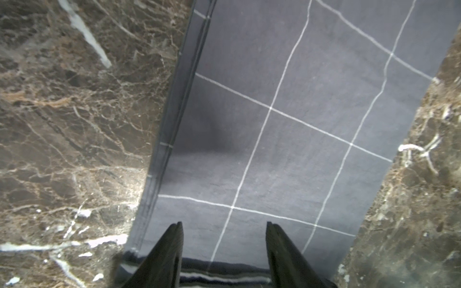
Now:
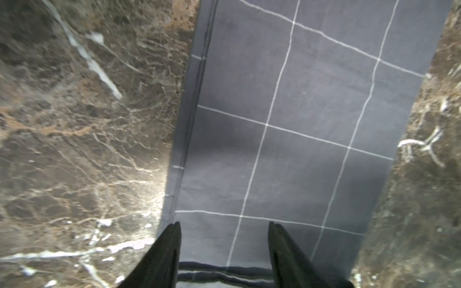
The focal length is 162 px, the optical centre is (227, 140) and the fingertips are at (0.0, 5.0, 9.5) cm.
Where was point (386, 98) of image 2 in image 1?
[395, 96]
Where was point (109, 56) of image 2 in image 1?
[98, 13]
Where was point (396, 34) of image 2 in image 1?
[412, 29]
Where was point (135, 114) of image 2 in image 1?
[127, 88]
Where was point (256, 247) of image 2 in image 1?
[245, 242]
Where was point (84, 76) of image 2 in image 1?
[64, 33]
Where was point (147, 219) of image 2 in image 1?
[134, 211]
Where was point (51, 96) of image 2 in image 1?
[18, 53]
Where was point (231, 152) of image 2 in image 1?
[228, 134]
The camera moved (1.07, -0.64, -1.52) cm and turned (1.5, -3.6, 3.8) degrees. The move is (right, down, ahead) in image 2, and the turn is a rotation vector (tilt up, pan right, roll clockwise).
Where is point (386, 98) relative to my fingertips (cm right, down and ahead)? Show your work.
In image 1: (395, 96)
Lens distortion: small
Without the rotation = (395, 96) rotated by (-1.5, 3.6, -3.8) degrees = (413, 86)
Parallax in x = 413 − 386 = 27 px
Pixels from centre = 413 − 227 = 186 px
Depth = (focal length × move right − pixels from centre × move ahead) / parallax = (162 × 1.07 − 186 × (-1.52)) / 27 = (173.34 − (-282.72)) / 27 = 456.06 / 27 = 16.9 cm
Right of the camera ≈ 16.7 cm
Down from the camera ≈ -4.1 cm
From the fingertips = (right, down, depth) − fingertips = (16.7, -4.1, 16.9) − (0.0, 5.0, 9.5) = (16.7, -9.1, 7.4) cm
Is that point where the fingertips would close? no
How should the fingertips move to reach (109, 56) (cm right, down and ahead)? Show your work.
In image 1: (98, 13)
Lens distortion: small
Without the rotation = (98, 13) rotated by (-1.5, 3.6, -3.8) degrees = (109, 33)
Parallax in y = 33 − 56 = -23 px
Pixels from centre = 33 − 140 = -107 px
Depth = (focal length × move down − pixels from centre × move ahead) / parallax = (162 × (-0.64) − (-107) × (-1.52)) / (-23) = (-103.68 − 162.64) / (-23) = -266.32 / (-23) = 11.6 cm
Right of the camera ≈ -8.5 cm
Down from the camera ≈ -5.7 cm
From the fingertips = (right, down, depth) − fingertips = (-8.5, -5.7, 11.6) − (0.0, 5.0, 9.5) = (-8.5, -10.7, 2.1) cm
Is that point where the fingertips would close? no
